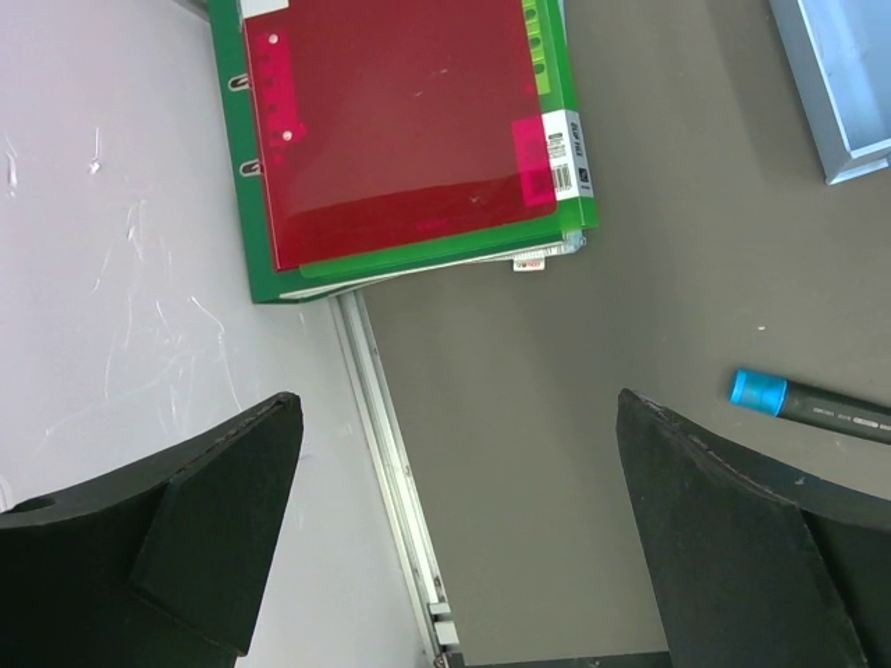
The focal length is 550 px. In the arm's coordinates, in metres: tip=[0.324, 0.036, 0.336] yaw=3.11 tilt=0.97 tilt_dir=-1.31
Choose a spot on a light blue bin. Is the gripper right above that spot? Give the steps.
Light blue bin: pixel (837, 41)
Spot straight below the gripper: (614, 371)
Offset right in the image ≈ 0.156 m
Offset up in the image ≈ 0.230 m
Image right, in the arm's axes = (cos(yaw), sin(yaw)) = (cos(3.11), sin(3.11)) = (-1.000, 0.032)
Image up, in the arm's axes = (-sin(yaw), cos(yaw)) = (-0.032, -1.000)
Move = offset right × image right + offset up × image up = 0.156 × (-1.000, 0.032) + 0.230 × (-0.032, -1.000) = (-0.163, -0.225) m
Target = tip + move = (0.324, 0.036) + (-0.163, -0.225) = (0.161, -0.189) m
Distance to move = √((-0.163)² + (-0.225)²) = 0.278 m
Lined up (within 0.02 m)? 0.278 ≥ 0.02, so no
